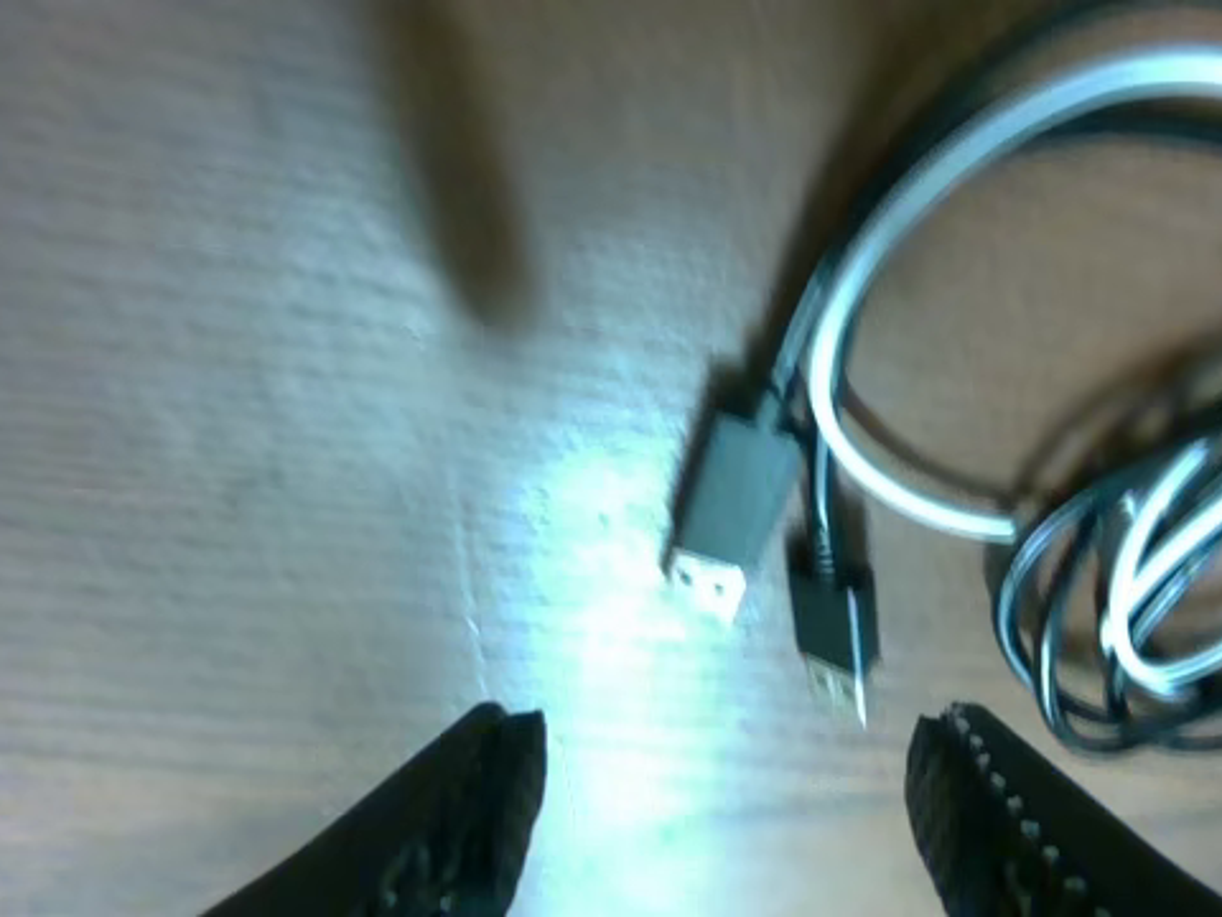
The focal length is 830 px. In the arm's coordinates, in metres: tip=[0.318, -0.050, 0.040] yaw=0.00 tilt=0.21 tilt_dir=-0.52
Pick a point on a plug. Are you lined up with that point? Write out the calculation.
Plug: at (744, 467)
Spot straight below the gripper: (671, 499)
Gap right in the image ≈ 0.012 m
Gap up in the image ≈ 0.008 m
Image right, in the arm's axes = (cos(yaw), sin(yaw)) = (cos(0.00), sin(0.00)) = (1.000, 0.000)
Image up, in the arm's axes = (-sin(yaw), cos(yaw)) = (0.000, 1.000)
Move = gap right · image right + gap up · image up = 0.012 · (1.000, 0.000) + 0.008 · (0.000, 1.000) = (0.012, 0.008) m
New position = tip + move = (0.318, -0.050) + (0.012, 0.008) = (0.330, -0.042) m
Distance to move = √(0.012² + 0.008²) = 0.014 m
Lined up (within 0.02 m)? 0.014 < 0.02, so yes
